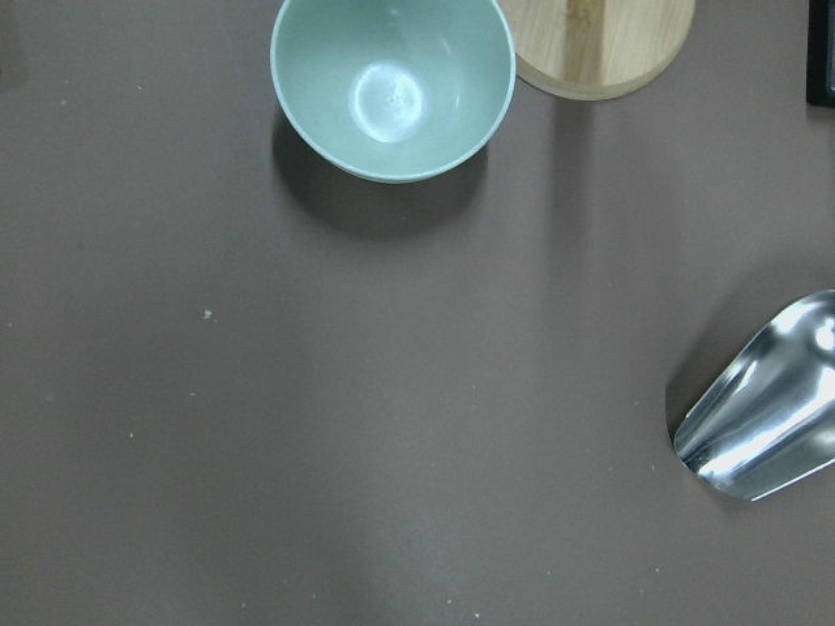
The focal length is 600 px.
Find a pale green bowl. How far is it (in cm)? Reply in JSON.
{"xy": [395, 88], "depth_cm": 37.7}
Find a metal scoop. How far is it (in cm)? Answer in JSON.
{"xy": [758, 433], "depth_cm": 37.8}
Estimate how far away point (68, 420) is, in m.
0.357
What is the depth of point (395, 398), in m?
0.374
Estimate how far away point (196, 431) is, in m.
0.362
